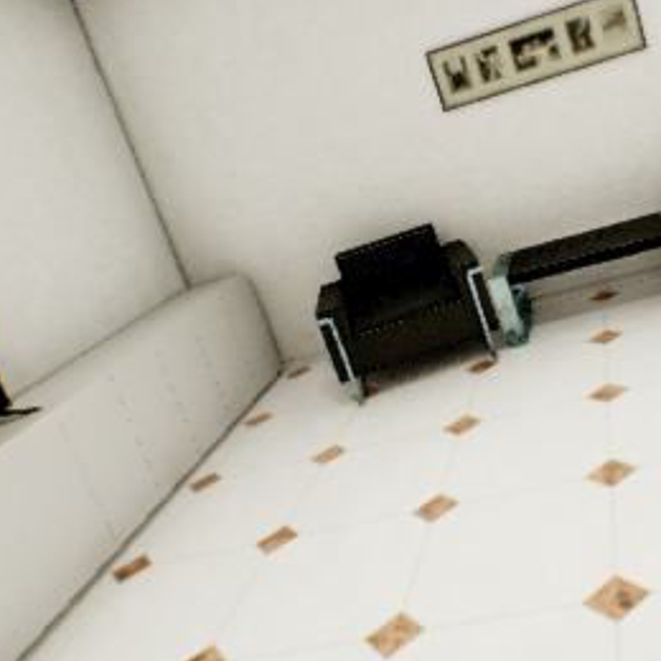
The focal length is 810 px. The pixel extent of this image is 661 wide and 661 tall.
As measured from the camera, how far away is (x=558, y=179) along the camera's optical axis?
16.8 ft

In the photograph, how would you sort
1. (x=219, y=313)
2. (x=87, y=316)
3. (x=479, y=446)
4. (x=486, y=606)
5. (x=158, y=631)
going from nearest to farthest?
(x=486, y=606)
(x=158, y=631)
(x=479, y=446)
(x=87, y=316)
(x=219, y=313)

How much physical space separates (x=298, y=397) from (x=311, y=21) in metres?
2.48

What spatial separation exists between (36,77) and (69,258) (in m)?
1.15

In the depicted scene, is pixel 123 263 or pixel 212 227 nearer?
pixel 123 263

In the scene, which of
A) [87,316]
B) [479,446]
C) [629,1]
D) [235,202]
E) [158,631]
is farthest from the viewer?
[235,202]

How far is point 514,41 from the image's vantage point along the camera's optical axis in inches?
193

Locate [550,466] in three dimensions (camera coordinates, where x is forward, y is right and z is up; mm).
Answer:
(3411, 951, -568)

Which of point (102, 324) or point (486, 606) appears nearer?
point (486, 606)

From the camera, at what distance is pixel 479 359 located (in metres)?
4.92

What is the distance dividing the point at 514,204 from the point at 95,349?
2.76m

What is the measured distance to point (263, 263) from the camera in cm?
600

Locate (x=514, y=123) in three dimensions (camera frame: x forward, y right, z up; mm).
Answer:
(5092, 1219, 1363)

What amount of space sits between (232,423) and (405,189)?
190cm

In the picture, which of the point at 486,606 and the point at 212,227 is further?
the point at 212,227

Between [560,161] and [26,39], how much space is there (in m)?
3.42

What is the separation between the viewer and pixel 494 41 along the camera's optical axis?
4943 mm

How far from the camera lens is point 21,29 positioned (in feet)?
17.1

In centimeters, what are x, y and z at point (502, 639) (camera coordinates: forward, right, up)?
(256, 55, -95)

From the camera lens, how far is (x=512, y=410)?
13.4 feet

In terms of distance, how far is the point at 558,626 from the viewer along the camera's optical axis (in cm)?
251

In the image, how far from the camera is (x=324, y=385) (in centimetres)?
557

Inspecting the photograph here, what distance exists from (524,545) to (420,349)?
198 cm
